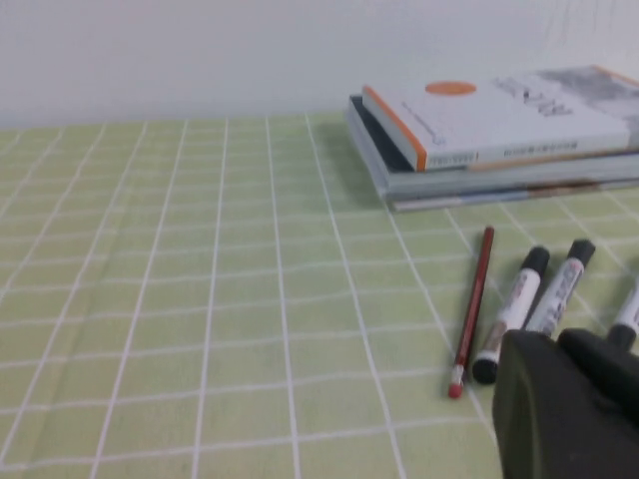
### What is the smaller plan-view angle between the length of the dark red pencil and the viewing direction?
20°

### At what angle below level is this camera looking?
30°

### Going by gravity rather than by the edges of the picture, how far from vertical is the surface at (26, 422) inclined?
90°

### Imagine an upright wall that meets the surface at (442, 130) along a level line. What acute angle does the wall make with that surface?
89°

